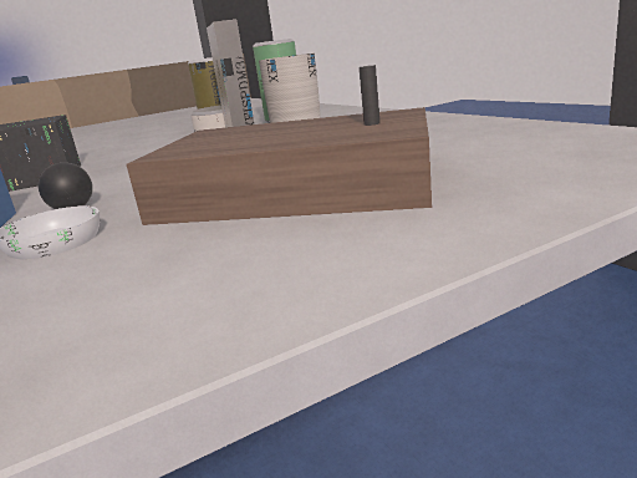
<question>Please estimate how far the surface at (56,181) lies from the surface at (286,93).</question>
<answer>13.0 inches</answer>
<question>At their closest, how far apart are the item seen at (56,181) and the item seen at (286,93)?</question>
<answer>11.5 inches</answer>
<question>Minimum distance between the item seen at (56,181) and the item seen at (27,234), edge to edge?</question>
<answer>1.3 inches</answer>
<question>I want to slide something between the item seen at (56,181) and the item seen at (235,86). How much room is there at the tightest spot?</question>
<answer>9.4 inches</answer>
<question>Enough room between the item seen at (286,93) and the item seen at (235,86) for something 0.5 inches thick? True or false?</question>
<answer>true</answer>
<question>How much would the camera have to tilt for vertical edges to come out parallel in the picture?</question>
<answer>21°</answer>
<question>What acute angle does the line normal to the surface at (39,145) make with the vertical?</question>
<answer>90°</answer>
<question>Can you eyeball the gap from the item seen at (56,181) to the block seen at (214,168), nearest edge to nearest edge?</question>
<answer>3.0 inches</answer>
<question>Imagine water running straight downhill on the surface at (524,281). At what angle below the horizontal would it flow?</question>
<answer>90°</answer>
